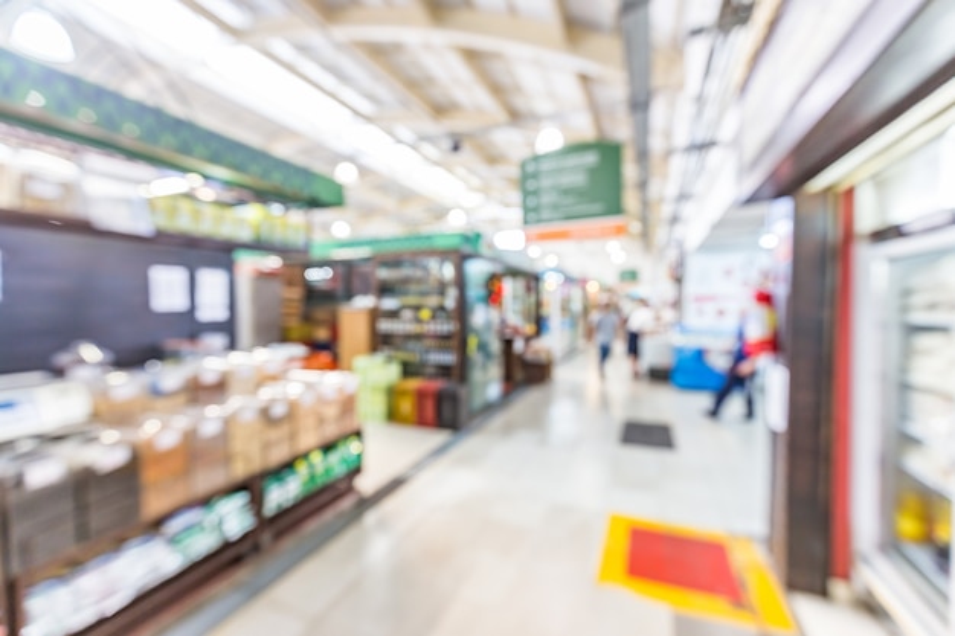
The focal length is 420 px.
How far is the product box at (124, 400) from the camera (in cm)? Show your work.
Edges: (92, 396), (150, 396)
Actual span ≈ 29.9 cm
Span in the image = 150 − 92 = 58 px
Depth = focal length × actual span ÷ span in the image = 420 × 29.9 ÷ 58 = 216.5 cm
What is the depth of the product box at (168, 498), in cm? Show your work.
Edges: (139, 498), (189, 498)
Actual span ≈ 25.2 cm
Span in the image = 189 − 139 = 50 px
Depth = focal length × actual span ÷ span in the image = 420 × 25.2 ÷ 50 = 211.7 cm
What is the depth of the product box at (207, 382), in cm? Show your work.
Edges: (209, 355), (209, 403)
Actual span ≈ 29.2 cm
Span in the image = 403 − 355 = 48 px
Depth = focal length × actual span ÷ span in the image = 420 × 29.2 ÷ 48 = 255.5 cm
